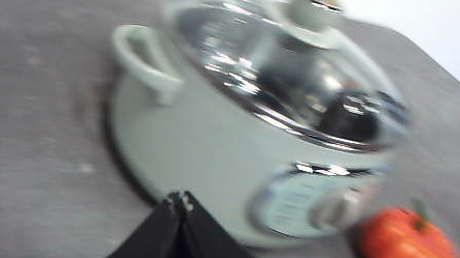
> In the picture, do the jaws of the gripper sit to the left or to the right of the orange pumpkin at x=407, y=251?
A. right
B. left
B
> In terms of horizontal position, is the knob at x=339, y=210 to the right of the gripper?
A. Yes
B. No
A
> In the displayed image, does the knob at x=339, y=210 lie down or up relative to the orange pumpkin at x=407, y=251?
A. up
B. down
A
